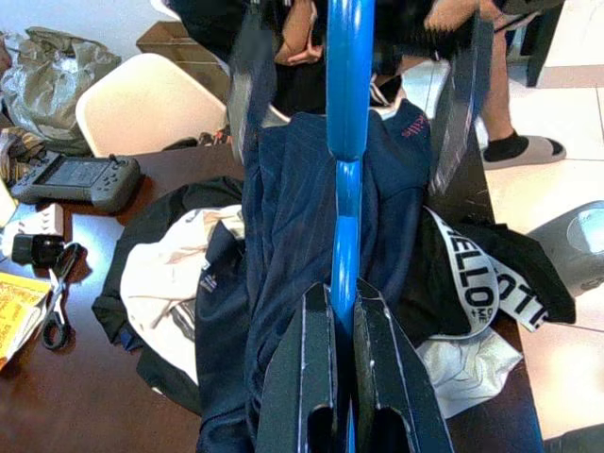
- depth gap the spot at pixel 97,252 vs the spot at pixel 322,243: 20.6 cm.
- depth gap the spot at pixel 567,306 vs the spot at pixel 367,310: 21.6 cm.
- depth gap the spot at pixel 96,406 vs the spot at pixel 326,317: 31.6 cm.
- the spot at pixel 325,245 z distance from camera: 31.9 cm.
- point-to-point distance the spot at pixel 325,245–the spot at pixel 326,317: 23.4 cm.
